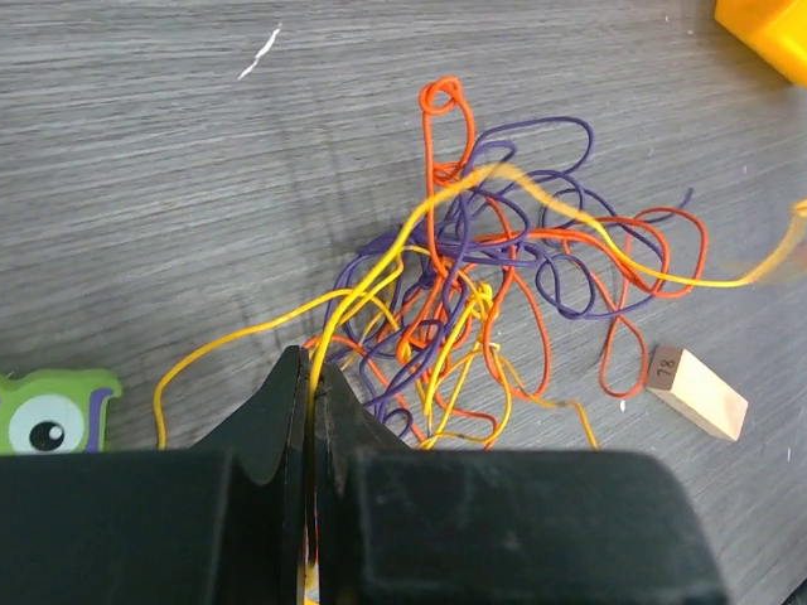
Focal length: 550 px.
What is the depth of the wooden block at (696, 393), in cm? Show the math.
Actual size: about 2.7 cm
Endpoints: (682, 413), (712, 372)
Apparent size = sqrt((712 - 682)^2 + (413 - 372)^2) = 51 px
Distance from the camera = focal length * actual size / apparent size = 550 * 2.7 / 51 = 29.1 cm
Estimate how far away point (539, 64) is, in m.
0.241
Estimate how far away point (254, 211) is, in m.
0.182
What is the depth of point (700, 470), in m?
0.312
